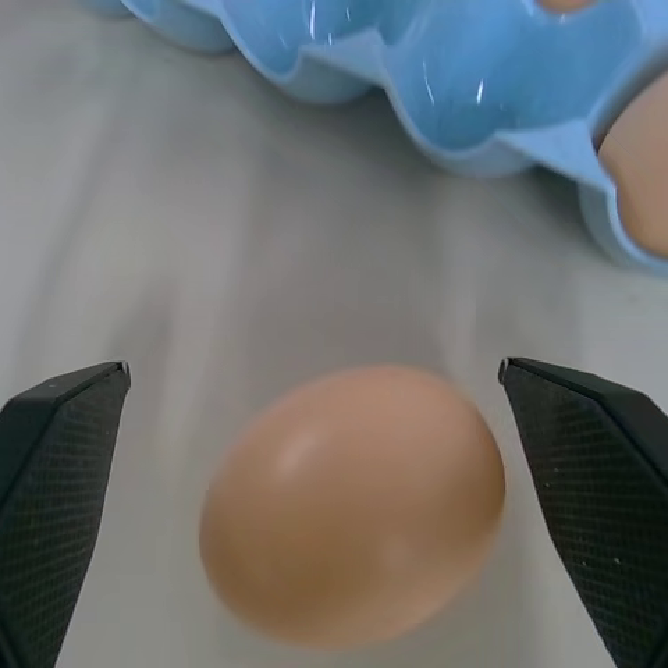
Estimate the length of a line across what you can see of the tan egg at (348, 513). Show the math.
True size ≈ 4.7 cm
Edge pixels: (238, 616), (467, 403)
Size in the image = √((467 - 238)² + (616 - 403)²) = 313 px
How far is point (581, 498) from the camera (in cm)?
7.5
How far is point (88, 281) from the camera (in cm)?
14.3
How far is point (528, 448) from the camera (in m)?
0.09
